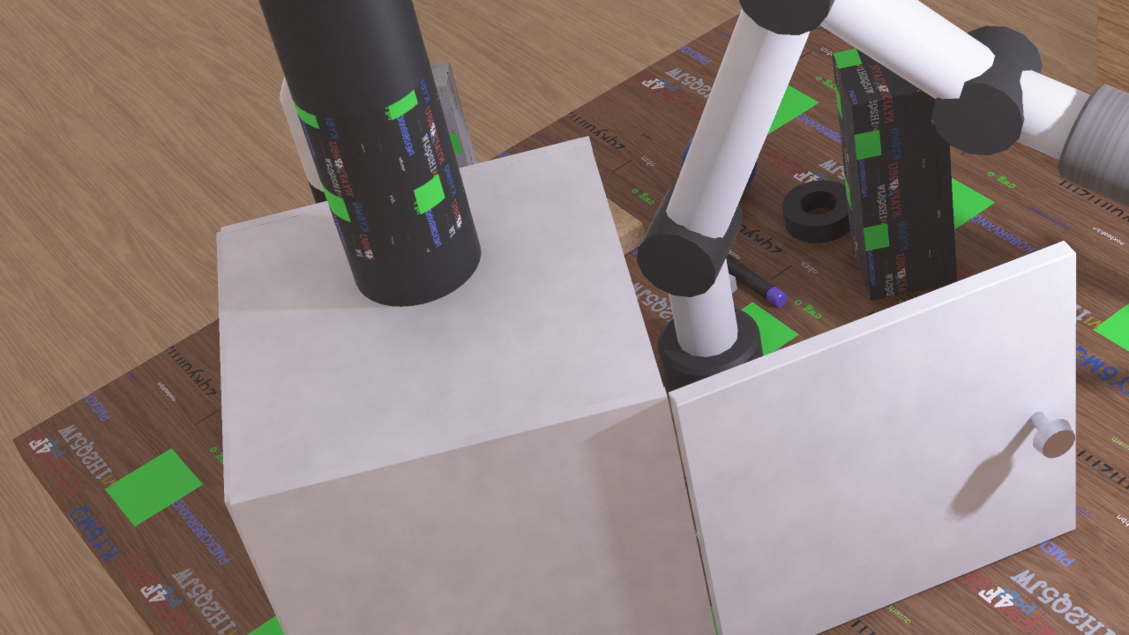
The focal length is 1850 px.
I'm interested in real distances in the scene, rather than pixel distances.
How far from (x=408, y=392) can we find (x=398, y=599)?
139mm

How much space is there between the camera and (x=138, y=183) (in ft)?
9.985

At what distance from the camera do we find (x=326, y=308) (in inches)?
48.50

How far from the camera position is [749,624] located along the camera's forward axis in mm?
1253

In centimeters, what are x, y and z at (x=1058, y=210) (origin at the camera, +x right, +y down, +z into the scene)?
(42.0, -9.1, 156.8)

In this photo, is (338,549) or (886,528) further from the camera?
(886,528)

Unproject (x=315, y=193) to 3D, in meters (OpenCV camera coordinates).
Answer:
(-0.206, -0.103, 1.530)

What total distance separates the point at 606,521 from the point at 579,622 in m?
0.096

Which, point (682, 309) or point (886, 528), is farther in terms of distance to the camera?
point (682, 309)

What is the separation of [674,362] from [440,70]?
32.7cm

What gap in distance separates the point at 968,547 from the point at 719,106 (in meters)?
0.352

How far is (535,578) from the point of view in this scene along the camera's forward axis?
1.197 m

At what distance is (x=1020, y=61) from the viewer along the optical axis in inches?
50.50

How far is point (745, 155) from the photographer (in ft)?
4.303

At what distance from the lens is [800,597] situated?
125.3cm

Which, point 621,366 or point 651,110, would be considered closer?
point 621,366

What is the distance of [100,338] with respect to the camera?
275.9cm

